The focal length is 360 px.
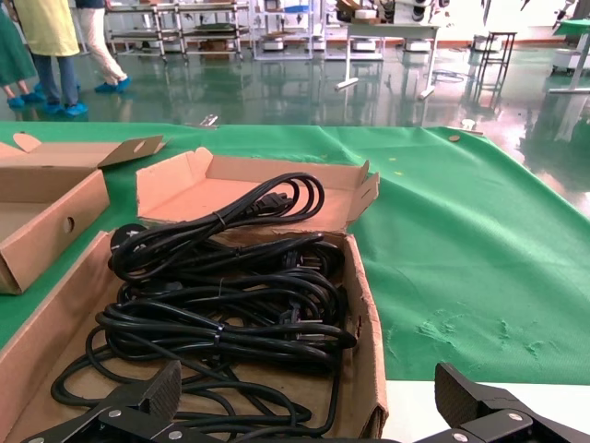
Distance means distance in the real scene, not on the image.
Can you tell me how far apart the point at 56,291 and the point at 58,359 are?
0.054 metres

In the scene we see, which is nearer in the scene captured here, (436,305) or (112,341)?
(112,341)

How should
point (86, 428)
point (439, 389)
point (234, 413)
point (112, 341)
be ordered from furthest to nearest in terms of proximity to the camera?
1. point (112, 341)
2. point (234, 413)
3. point (439, 389)
4. point (86, 428)

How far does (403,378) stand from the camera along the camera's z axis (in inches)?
10.40

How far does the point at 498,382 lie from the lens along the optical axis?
0.849ft

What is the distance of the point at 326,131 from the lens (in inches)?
27.36

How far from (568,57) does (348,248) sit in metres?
4.713

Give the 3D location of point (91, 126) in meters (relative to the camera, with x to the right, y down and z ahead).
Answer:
(-0.430, -0.201, 0.751)

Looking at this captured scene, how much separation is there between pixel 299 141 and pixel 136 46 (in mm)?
5618

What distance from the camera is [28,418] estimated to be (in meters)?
0.240

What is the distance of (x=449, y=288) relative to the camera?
1.117 feet

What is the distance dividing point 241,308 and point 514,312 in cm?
23.9

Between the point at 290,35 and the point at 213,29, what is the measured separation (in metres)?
1.013

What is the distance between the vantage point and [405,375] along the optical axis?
26.7 cm

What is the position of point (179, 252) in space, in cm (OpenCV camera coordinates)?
(-10.6, 2.7, 32.6)

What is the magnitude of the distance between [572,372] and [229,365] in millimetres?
256

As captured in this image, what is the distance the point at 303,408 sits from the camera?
0.239 meters

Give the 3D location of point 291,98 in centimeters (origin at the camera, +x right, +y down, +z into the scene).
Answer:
(-4.7, -115.9, 335.6)

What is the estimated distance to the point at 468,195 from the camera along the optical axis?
48.5cm

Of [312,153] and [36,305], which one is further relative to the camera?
[312,153]

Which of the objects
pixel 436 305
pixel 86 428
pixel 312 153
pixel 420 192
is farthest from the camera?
pixel 312 153

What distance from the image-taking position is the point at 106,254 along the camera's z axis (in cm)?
34.2

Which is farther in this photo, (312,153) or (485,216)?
(312,153)
